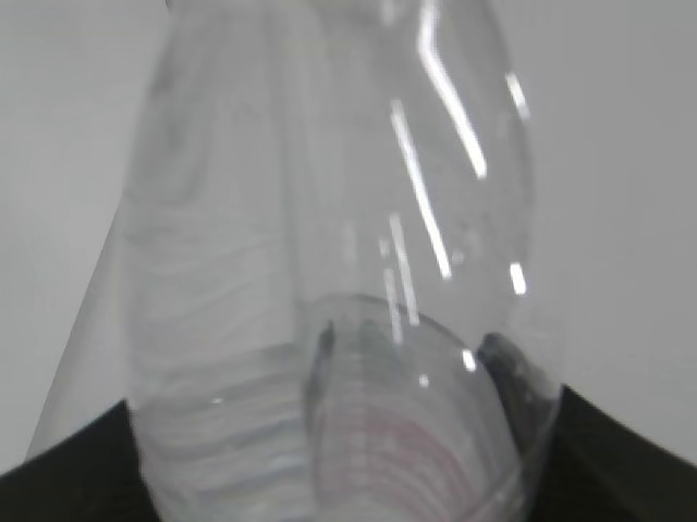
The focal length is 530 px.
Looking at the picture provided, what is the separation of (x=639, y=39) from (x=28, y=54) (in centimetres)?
52.9

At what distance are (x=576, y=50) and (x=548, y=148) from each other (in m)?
0.074

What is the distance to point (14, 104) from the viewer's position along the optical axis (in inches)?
19.25

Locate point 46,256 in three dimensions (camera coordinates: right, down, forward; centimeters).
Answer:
(-30.1, 1.4, 53.3)

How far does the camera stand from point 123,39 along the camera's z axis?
0.629 metres

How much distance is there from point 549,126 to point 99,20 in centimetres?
52.7

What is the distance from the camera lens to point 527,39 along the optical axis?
417 mm

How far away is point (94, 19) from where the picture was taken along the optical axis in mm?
626

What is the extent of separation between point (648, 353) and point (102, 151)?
0.577 metres

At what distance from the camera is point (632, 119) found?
15.03 inches

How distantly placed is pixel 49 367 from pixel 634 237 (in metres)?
0.536

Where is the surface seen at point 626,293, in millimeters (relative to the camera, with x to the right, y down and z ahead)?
(194, 36, 380)

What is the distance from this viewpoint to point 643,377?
1.200 ft

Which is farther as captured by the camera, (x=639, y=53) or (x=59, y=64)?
(x=59, y=64)

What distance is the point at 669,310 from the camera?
363mm

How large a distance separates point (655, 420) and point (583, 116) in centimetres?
21.7

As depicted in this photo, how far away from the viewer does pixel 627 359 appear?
0.373m

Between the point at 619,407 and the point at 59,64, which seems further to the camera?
the point at 59,64

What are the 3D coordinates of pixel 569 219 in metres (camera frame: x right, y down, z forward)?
(0.163, -0.017, 0.400)

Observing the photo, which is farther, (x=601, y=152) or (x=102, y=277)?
(x=102, y=277)

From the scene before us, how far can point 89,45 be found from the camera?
2.023 ft
